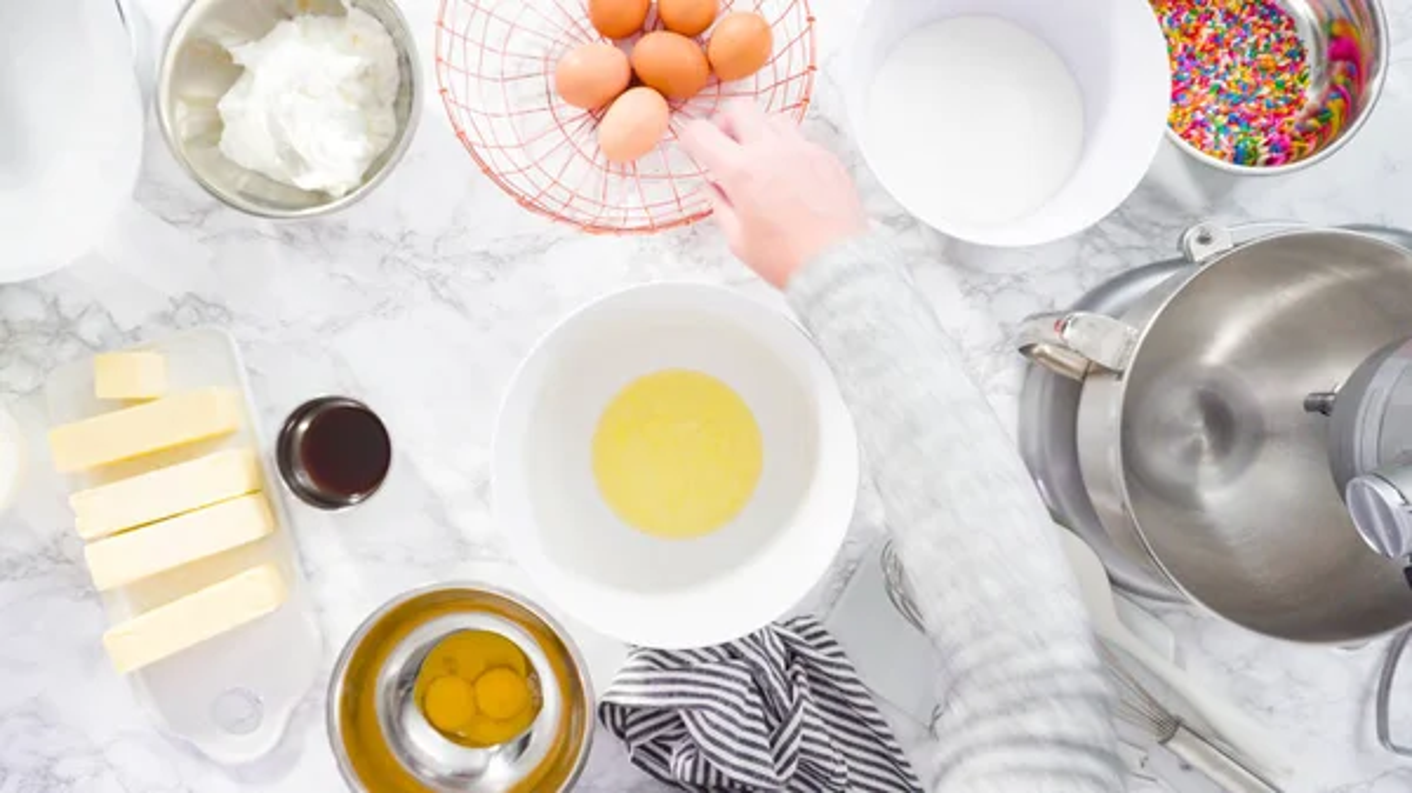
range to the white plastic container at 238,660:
1144 mm
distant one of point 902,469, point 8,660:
Point 8,660
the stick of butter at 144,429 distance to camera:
1091 mm
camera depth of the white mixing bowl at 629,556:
1146 mm
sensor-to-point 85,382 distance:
1132 mm
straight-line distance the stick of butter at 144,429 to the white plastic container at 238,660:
164 mm
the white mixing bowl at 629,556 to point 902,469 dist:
266 mm
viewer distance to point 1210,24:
1147 mm
